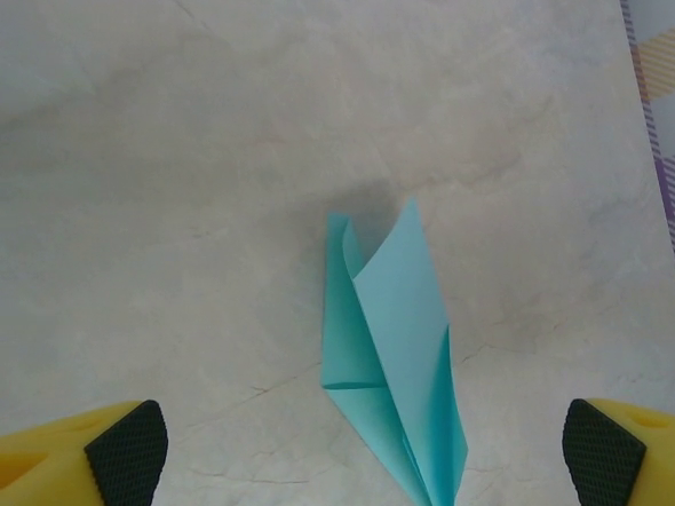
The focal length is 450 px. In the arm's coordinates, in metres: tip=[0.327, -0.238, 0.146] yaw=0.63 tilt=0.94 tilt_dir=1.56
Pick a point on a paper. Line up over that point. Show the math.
Paper: at (395, 366)
Where the gripper would land: (173, 396)
Gap right in the image ≈ 0.097 m
Gap up in the image ≈ 0.011 m
Image right, in the arm's axes = (cos(yaw), sin(yaw)) = (cos(0.63), sin(0.63)) = (0.808, 0.589)
Image up, in the arm's axes = (-sin(yaw), cos(yaw)) = (-0.589, 0.808)
Move = gap right × image right + gap up × image up = 0.097 × (0.808, 0.589) + 0.011 × (-0.589, 0.808) = (0.072, 0.066) m
Target = tip + move = (0.327, -0.238) + (0.072, 0.066) = (0.399, -0.172) m
Length of the move = √(0.072² + 0.066²) = 0.098 m
Already lined up (within 0.02 m)? 0.098 ≥ 0.02, so no
